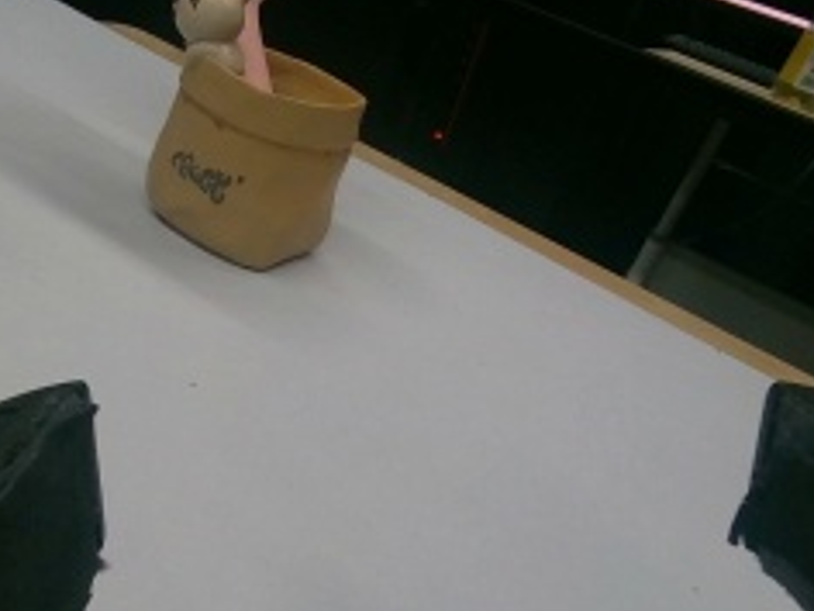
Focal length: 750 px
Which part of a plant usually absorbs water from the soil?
The roots
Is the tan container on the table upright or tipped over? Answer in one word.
Upright
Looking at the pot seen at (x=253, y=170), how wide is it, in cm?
7.4
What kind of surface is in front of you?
It is a flat, white tabletop with a light brown edge.
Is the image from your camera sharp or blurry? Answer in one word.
Blurry
